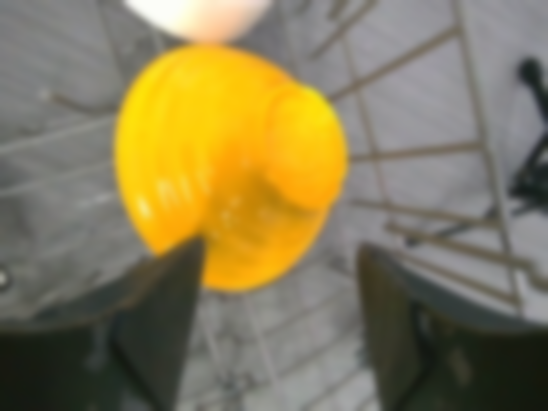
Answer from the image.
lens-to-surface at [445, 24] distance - 293 mm
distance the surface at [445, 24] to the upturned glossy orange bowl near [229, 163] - 252 mm
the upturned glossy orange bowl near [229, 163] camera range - 144 mm
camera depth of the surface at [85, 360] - 63 mm
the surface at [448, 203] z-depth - 311 mm
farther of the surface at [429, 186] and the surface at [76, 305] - the surface at [429, 186]
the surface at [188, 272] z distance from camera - 129 mm
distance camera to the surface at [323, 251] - 288 mm
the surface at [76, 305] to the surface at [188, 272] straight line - 49 mm
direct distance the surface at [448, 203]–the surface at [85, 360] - 309 mm
